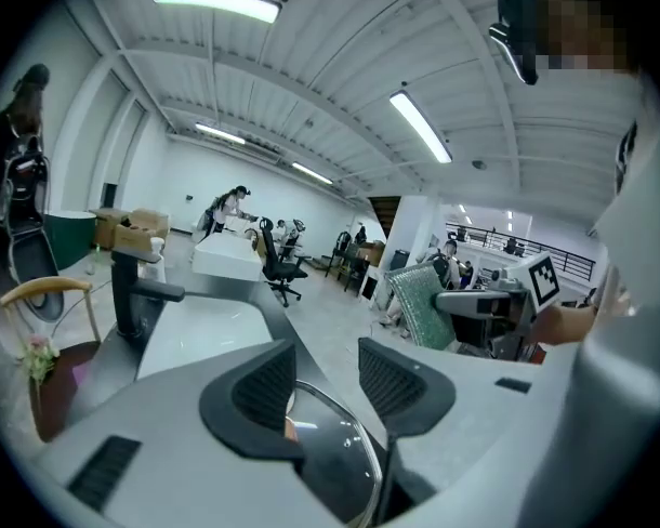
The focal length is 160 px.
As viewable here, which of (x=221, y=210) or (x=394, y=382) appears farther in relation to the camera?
(x=221, y=210)

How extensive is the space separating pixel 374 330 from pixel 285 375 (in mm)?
2628

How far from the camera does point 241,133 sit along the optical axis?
2985mm

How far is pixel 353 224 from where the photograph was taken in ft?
17.753

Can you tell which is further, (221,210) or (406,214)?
(406,214)

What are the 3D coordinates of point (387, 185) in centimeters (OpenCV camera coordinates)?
(154.0, -207.9, 394.5)

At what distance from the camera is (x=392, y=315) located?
9.534ft

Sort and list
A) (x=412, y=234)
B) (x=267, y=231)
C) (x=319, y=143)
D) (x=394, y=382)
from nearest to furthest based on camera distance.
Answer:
(x=394, y=382) → (x=267, y=231) → (x=319, y=143) → (x=412, y=234)

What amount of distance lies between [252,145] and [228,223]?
2147 millimetres

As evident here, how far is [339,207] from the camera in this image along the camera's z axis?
5.352 meters

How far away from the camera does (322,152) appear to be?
3385mm

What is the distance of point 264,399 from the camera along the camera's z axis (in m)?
0.073

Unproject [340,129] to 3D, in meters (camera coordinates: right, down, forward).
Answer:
(0.188, -2.364, 2.366)

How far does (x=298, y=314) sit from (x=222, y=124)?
4096 millimetres

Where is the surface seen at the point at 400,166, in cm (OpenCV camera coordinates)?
(133.3, -183.1, 264.2)

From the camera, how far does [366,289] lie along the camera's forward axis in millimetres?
3448

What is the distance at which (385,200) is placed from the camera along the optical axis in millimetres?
4423

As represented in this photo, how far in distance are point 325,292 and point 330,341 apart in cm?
155.0

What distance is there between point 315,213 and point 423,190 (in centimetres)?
319.7

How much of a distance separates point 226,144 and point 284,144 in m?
1.672

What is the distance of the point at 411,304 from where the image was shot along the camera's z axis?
0.634 ft

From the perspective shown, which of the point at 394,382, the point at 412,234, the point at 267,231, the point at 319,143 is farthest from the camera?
the point at 412,234

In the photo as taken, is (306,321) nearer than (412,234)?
Yes
